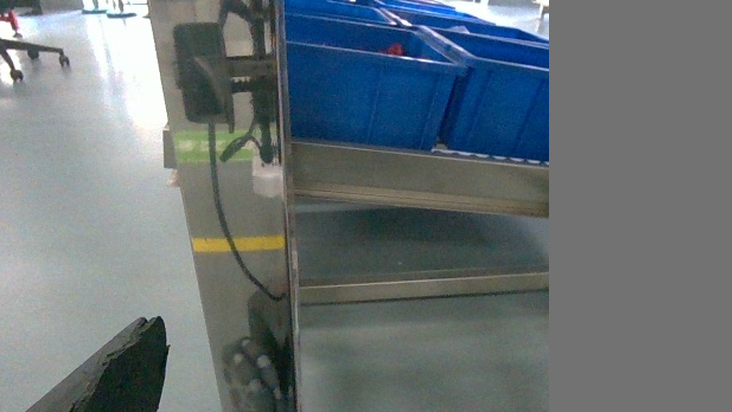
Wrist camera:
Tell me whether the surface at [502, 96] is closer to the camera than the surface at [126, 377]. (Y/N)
N
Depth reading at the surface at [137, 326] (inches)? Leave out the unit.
3.8
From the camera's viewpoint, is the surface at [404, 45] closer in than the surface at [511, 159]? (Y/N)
N
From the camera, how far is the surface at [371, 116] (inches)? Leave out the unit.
33.0
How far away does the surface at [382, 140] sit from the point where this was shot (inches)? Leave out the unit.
33.9
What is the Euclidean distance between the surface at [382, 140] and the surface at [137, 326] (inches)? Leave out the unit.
31.9
